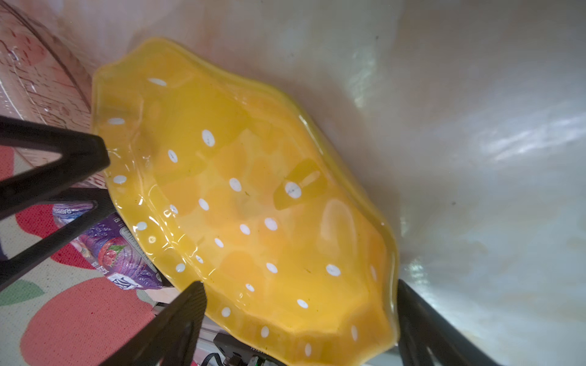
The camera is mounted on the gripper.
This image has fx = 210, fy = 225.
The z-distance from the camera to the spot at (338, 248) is 0.095m.
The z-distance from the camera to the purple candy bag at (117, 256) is 0.221m.
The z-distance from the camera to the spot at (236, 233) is 0.127m.
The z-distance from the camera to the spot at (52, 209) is 0.214m.
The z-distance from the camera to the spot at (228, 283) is 0.164m.
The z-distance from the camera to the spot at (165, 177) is 0.134m.
